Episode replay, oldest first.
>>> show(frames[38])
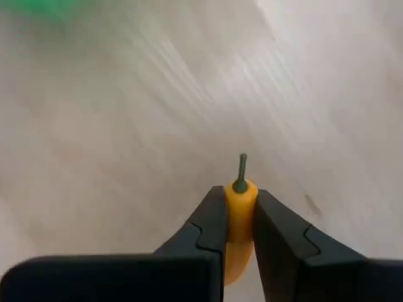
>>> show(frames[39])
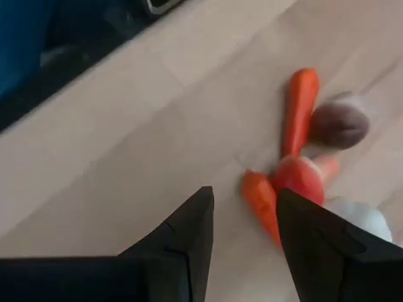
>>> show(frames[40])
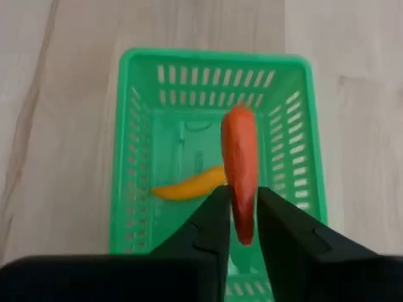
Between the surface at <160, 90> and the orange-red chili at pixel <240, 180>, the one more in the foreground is the orange-red chili at pixel <240, 180>.
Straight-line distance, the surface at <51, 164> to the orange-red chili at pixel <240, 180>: 149 millimetres.
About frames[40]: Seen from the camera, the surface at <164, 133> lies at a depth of 201 millimetres.
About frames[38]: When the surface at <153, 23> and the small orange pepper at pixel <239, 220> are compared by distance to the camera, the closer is the small orange pepper at pixel <239, 220>.
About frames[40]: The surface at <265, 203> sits 91 millimetres from the camera.
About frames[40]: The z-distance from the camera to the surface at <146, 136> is 190 millimetres.
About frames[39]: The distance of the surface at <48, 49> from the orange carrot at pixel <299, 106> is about 144 millimetres.
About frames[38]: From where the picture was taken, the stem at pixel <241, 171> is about 104 millimetres away.
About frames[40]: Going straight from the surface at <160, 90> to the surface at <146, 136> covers 32 millimetres.
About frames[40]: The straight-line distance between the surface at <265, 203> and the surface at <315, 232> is 24 millimetres.
